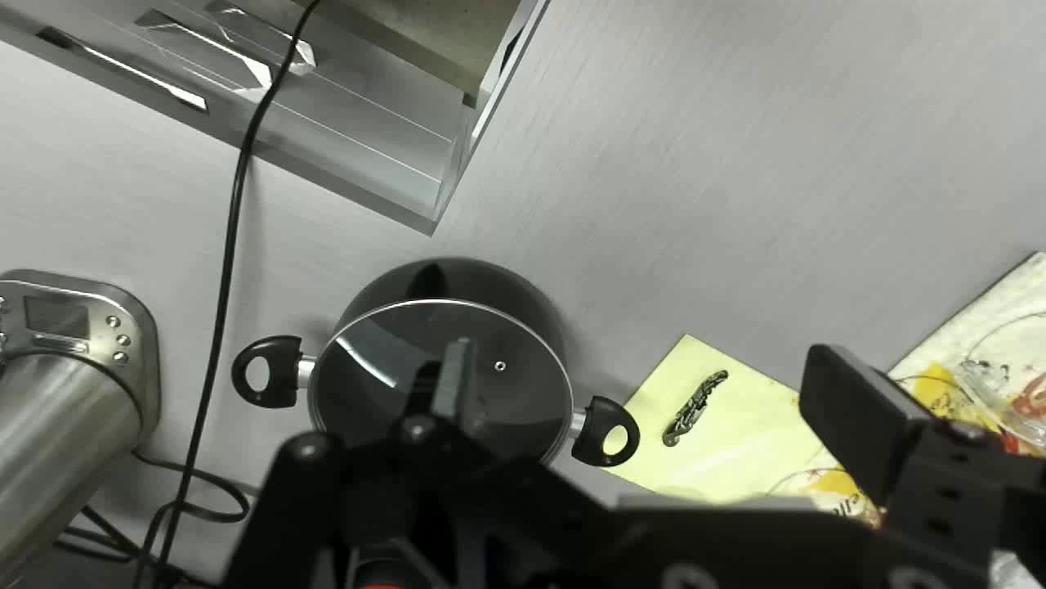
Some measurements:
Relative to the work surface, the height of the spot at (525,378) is twelve centimetres.
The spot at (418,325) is eleven centimetres above the work surface.
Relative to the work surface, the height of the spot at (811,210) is zero centimetres.
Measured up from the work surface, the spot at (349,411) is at ten centimetres.
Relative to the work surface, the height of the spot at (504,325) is twelve centimetres.
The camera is fifty-five centimetres above the work surface.
